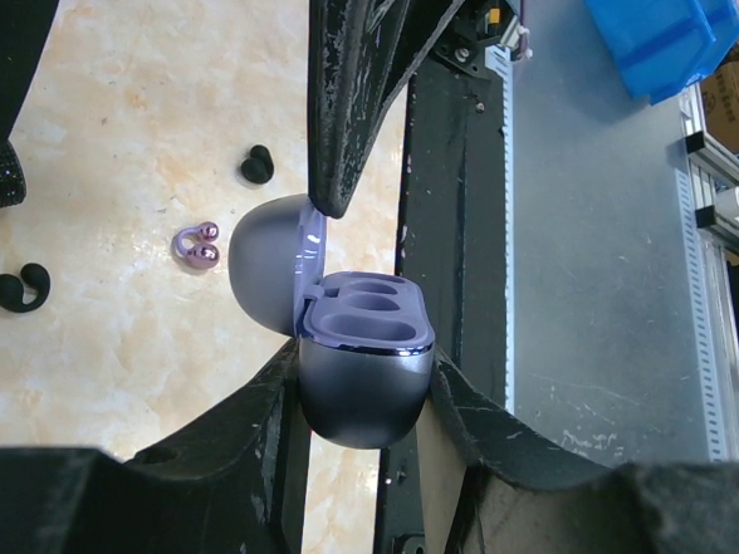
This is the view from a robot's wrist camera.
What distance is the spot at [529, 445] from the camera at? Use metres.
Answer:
That's 0.079 metres.
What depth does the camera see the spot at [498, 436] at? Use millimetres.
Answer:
83 millimetres, roughly.
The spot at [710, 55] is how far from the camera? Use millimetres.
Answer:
The depth is 697 millimetres.
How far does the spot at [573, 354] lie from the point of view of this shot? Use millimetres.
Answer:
Somewhere near 524 millimetres.
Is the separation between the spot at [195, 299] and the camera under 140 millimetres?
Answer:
no
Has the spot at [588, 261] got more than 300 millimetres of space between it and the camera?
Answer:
yes
